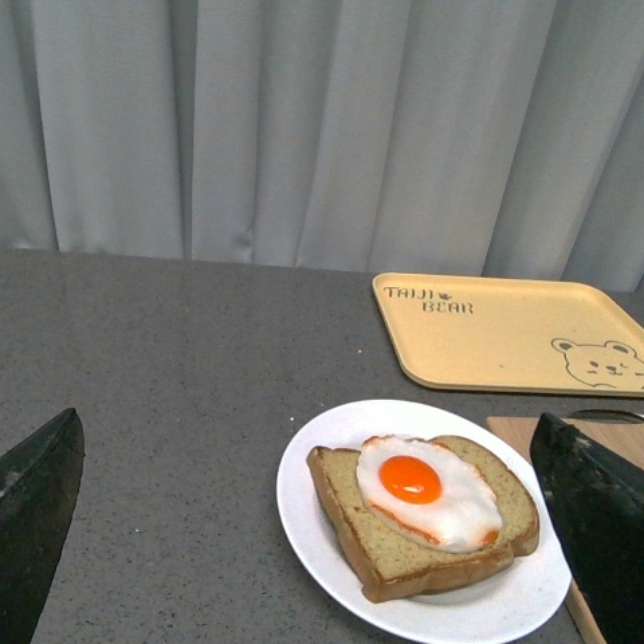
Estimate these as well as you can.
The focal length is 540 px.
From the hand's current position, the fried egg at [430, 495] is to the right.
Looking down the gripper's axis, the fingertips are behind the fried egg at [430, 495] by 0.163 m.
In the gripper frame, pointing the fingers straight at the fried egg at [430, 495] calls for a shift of 0.102 m to the right and 0.195 m down.
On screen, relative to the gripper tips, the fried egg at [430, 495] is lower.
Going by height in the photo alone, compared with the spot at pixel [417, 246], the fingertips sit lower.
